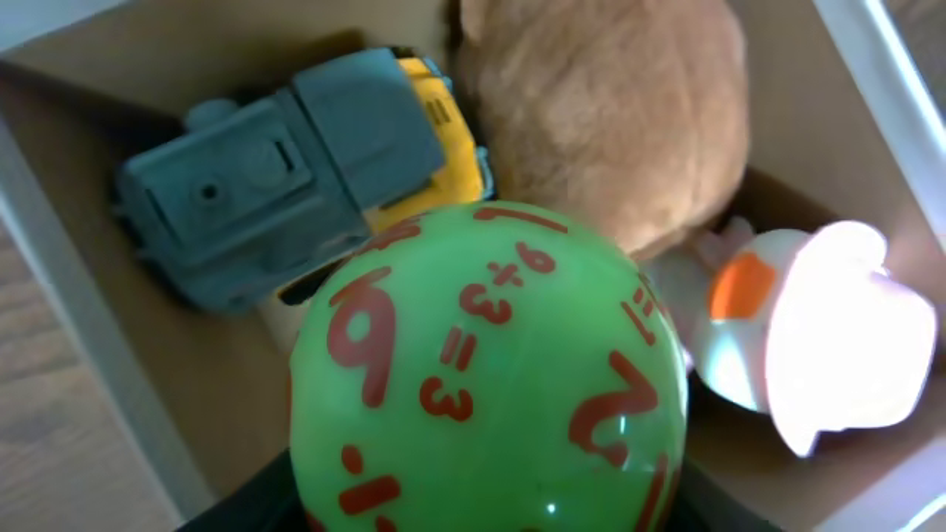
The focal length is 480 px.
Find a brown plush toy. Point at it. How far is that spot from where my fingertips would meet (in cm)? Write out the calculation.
Where the fingertips would meet: at (471, 437), depth: about 9.5 cm
Brown plush toy: at (606, 102), depth: about 12.0 cm
Ahead = object depth - fingertip depth = 12.0 - 9.5 = 2.5 cm
Right of the fingertips: about 3.4 cm
Down from the fingertips: about -7.5 cm
Distance = sqrt(ahead^2 + right^2 + down^2) = sqrt(2.5^2 + 3.4^2 + (-7.5)^2) = 8.6 cm
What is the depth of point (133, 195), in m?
0.12
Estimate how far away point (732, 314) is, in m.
0.12
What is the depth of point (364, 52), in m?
0.13
